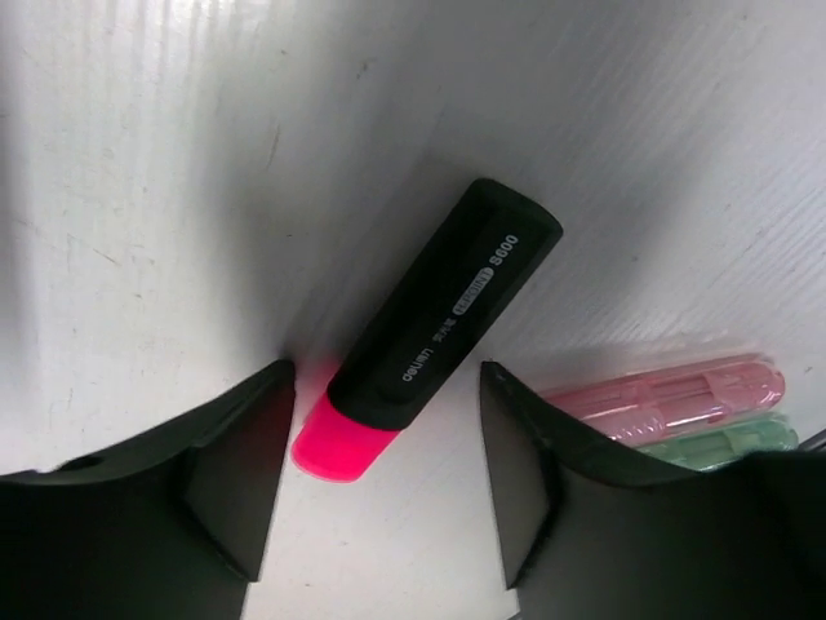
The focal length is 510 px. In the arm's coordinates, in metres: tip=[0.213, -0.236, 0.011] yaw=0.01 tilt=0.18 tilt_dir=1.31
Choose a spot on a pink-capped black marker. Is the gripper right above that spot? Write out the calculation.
Pink-capped black marker: at (497, 235)
Spot straight below the gripper: (385, 371)
Offset right in the picture ≈ 0.025 m
Offset up in the picture ≈ 0.053 m
Picture right, in the arm's axes = (cos(yaw), sin(yaw)) = (cos(0.01), sin(0.01)) = (1.000, 0.010)
Picture up, in the arm's axes = (-sin(yaw), cos(yaw)) = (-0.010, 1.000)
Move = offset right * picture right + offset up * picture up = 0.025 * (1.000, 0.010) + 0.053 * (-0.010, 1.000) = (0.024, 0.053) m
New position = tip + move = (0.213, -0.236) + (0.024, 0.053) = (0.237, -0.183) m
Length of the move = sqrt(0.024^2 + 0.053^2) = 0.058 m
Lined up (within 0.02 m)? 0.058 >= 0.02, so no
